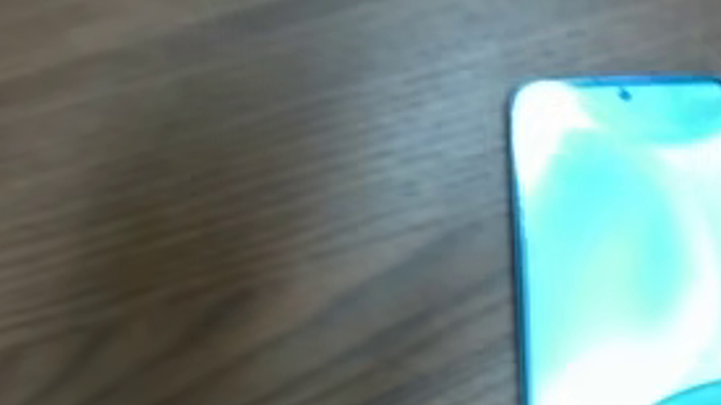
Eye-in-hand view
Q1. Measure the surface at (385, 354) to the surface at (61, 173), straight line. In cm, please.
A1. 12.7cm

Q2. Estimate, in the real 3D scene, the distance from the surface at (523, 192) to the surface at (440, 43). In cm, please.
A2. Around 5.8cm.

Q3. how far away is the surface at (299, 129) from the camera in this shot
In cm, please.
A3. I'd say 29.1cm.

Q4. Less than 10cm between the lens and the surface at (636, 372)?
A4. No.

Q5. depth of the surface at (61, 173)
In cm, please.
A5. Roughly 29.1cm.

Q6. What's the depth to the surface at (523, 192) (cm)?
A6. That's 28.3cm.

